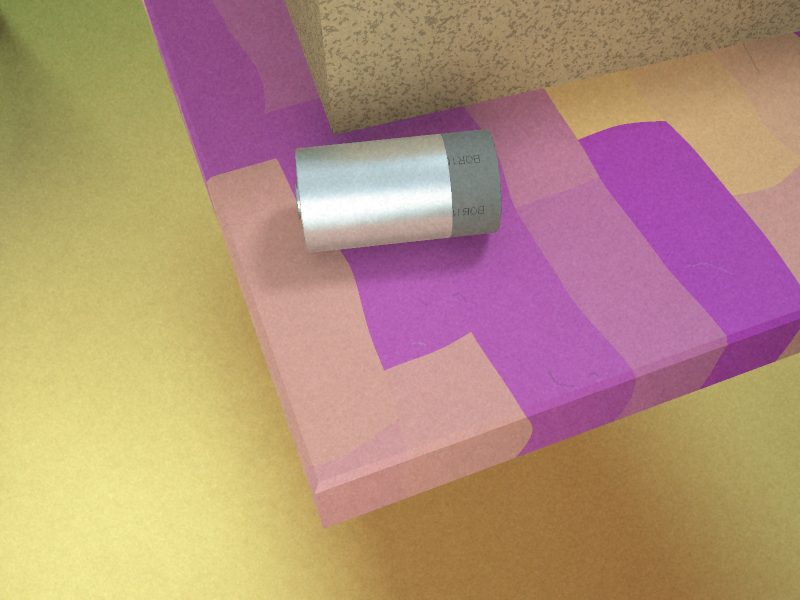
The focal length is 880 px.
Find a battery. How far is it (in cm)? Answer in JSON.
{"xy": [398, 190], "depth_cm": 26.2}
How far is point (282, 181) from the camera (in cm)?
30.4
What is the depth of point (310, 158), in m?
0.27
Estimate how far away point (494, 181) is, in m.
0.26
